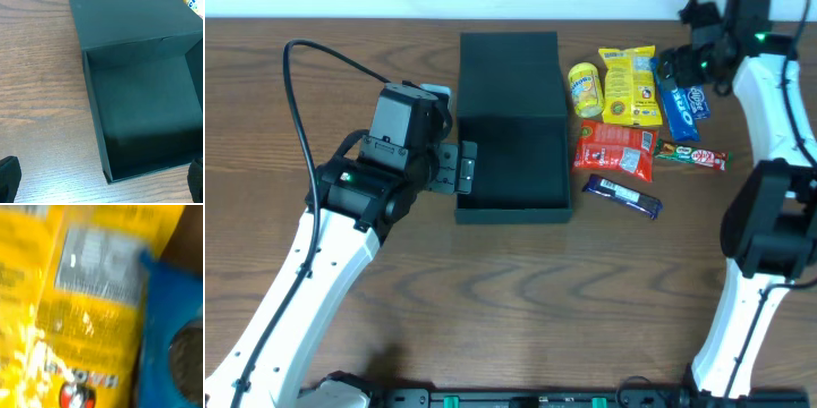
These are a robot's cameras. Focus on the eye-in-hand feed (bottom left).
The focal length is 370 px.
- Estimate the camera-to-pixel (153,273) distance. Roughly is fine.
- 169 millimeters
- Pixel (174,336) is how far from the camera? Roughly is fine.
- 157 millimeters
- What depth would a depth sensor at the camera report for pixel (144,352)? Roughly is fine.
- 166 millimeters
